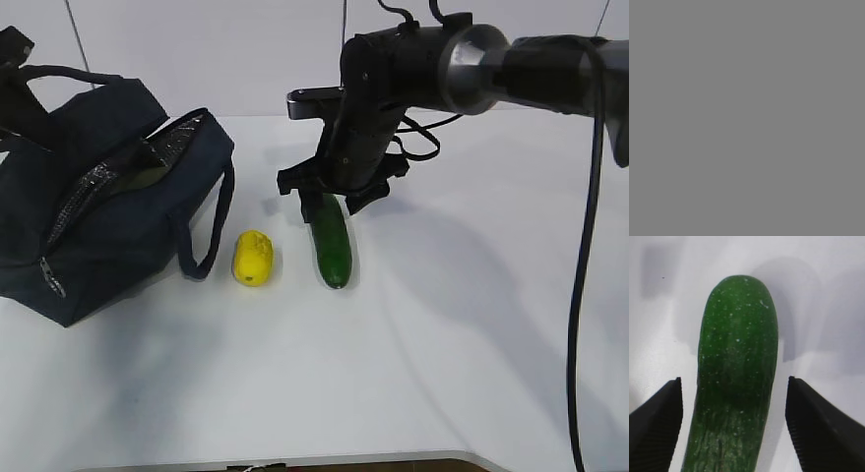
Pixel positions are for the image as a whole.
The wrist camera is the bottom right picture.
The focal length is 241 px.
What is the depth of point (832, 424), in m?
0.079
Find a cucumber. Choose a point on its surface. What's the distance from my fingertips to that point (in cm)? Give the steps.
Where the fingertips would meet: at (733, 395), depth ~ 12.1 cm
Cucumber: at (736, 378), depth ~ 11.8 cm
Forward = object depth - fingertip depth = 11.8 - 12.1 = -0.3 cm
Right of the fingertips ~ 0.2 cm
Down from the fingertips ~ -0.9 cm
Total distance = sqrt(forward**2 + right**2 + down**2) = sqrt((-0.3)**2 + 0.2**2 + (-0.9)**2) = 1.0 cm
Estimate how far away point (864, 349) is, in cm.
15.2
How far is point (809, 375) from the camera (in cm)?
15.6
